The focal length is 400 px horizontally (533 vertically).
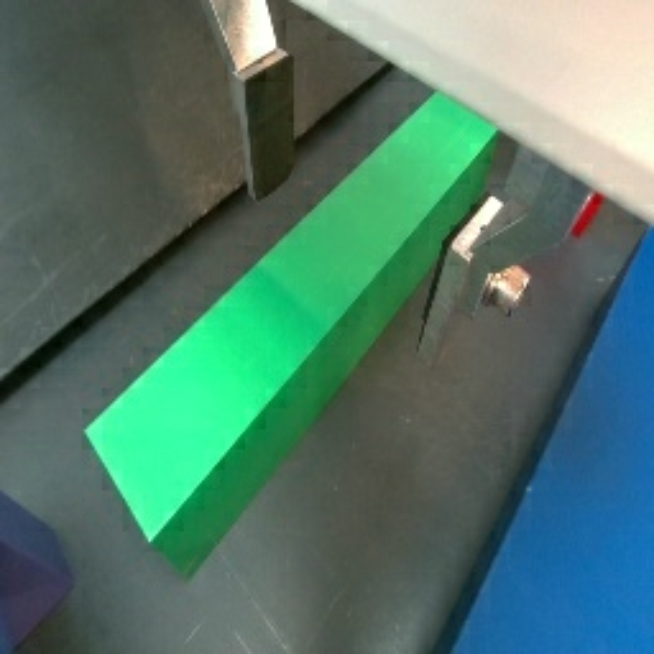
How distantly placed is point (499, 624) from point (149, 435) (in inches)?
4.09

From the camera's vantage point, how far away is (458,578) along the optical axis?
13.6 centimetres

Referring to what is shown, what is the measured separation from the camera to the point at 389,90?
27.8cm

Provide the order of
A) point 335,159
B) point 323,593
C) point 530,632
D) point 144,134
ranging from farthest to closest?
point 335,159
point 144,134
point 323,593
point 530,632

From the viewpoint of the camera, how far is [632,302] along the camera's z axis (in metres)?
0.142

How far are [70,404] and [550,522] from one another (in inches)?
7.08

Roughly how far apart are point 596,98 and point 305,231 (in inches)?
4.59

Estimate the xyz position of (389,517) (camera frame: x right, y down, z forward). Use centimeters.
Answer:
(2.6, 5.1, 14.6)

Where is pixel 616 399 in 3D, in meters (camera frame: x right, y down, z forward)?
(0.094, 0.017, 0.124)

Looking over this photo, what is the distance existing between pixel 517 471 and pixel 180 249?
175 mm

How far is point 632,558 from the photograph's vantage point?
0.340 feet

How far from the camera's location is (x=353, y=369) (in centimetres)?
17.5

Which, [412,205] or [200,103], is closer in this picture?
[412,205]

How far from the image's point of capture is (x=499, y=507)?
5.77 inches

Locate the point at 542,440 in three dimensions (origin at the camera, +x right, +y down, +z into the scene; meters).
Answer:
(0.075, 0.028, 0.134)

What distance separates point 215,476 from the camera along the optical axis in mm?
120

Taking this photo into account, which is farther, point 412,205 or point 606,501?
point 412,205

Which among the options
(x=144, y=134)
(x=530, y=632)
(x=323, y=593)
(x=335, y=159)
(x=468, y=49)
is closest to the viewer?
(x=468, y=49)

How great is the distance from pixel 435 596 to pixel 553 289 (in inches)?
4.98

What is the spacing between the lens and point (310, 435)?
0.161 m

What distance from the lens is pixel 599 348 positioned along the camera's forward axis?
0.438 ft

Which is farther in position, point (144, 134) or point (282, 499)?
point (144, 134)

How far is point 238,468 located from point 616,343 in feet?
0.429
